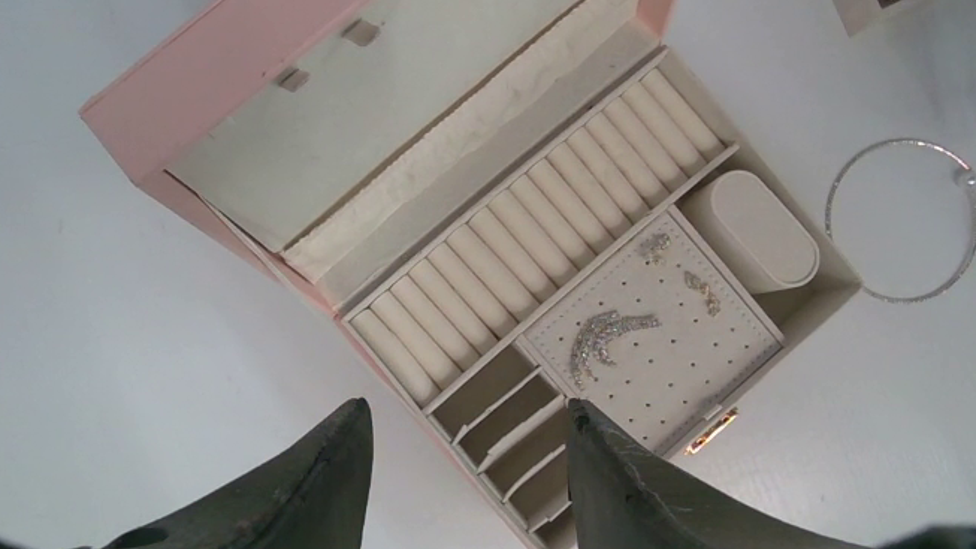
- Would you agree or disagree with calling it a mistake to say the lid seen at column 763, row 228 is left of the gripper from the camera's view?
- agree
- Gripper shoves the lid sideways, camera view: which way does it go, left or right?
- right
